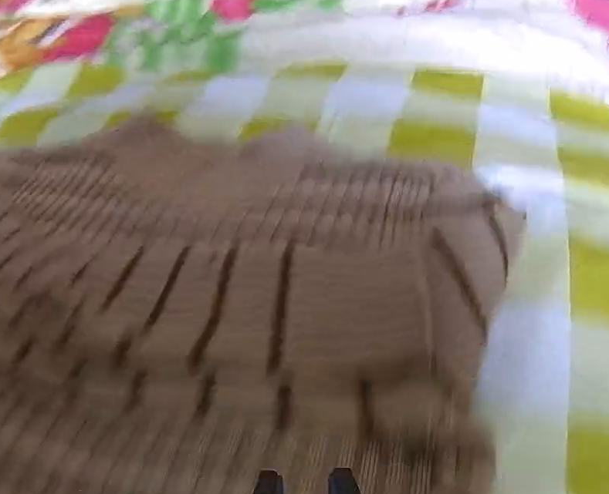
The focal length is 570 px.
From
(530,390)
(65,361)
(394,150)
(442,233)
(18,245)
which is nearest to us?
(530,390)

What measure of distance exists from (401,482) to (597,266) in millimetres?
158

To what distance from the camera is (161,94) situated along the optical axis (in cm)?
47.8

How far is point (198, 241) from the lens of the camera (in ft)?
1.010

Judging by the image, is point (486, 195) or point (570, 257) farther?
point (486, 195)

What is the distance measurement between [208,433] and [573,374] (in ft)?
0.489

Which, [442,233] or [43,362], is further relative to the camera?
[442,233]

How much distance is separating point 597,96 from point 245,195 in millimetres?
312

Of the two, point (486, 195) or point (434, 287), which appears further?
point (486, 195)

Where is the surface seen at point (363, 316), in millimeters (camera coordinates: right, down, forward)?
(25, 29, 242)

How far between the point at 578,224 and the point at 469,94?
0.176 metres

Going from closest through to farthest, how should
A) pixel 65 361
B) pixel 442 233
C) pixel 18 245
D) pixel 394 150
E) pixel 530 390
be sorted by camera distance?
pixel 530 390, pixel 65 361, pixel 442 233, pixel 18 245, pixel 394 150

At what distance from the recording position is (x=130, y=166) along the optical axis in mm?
379

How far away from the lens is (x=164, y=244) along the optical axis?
1.010 feet

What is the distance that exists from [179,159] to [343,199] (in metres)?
0.129

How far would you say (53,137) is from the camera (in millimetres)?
429

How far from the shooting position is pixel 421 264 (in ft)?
0.860

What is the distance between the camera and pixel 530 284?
25.6 cm

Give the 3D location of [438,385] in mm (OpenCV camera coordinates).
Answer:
(50, 51, 205)

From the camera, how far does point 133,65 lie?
1.774ft

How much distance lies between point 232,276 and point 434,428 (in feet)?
0.410

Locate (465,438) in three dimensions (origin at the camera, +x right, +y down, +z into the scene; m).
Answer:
(0.057, 0.066, 0.188)

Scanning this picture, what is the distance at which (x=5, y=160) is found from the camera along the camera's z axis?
1.313 feet
